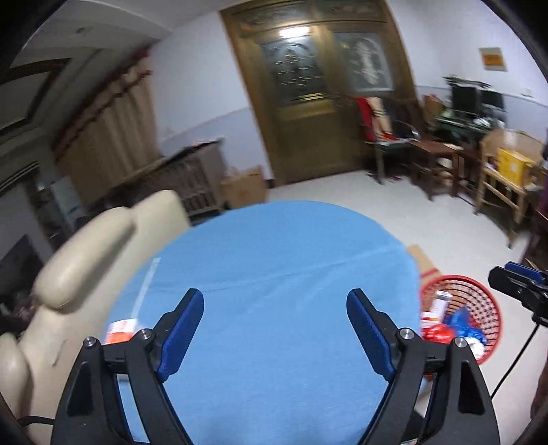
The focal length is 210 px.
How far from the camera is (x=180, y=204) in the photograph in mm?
1055

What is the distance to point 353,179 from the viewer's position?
7.848 ft

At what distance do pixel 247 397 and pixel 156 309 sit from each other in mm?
369

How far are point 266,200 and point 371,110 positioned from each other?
1.746m

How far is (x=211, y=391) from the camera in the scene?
10.99 inches

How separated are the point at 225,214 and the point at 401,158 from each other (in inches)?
101.02

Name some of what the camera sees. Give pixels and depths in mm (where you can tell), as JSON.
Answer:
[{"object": "wooden door", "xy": [315, 103], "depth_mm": 2199}, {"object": "cream sofa", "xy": [86, 267]}, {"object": "blue-clothed round table", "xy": [274, 274], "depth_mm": 501}]

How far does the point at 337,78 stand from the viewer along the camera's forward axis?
1.989 metres

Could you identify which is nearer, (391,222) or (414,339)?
(414,339)

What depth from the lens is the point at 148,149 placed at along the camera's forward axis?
2462 mm

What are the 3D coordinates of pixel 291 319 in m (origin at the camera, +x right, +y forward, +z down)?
(0.034, 0.379, 0.162)

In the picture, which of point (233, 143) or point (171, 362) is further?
point (233, 143)

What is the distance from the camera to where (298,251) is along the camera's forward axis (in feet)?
1.803

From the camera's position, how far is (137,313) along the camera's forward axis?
49.3 cm

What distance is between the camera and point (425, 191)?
5.657 feet

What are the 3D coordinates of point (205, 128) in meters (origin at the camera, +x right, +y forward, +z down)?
(-0.892, 2.380, -1.393)

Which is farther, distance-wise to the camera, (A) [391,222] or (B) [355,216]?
(A) [391,222]

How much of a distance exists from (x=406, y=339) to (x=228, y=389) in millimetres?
333
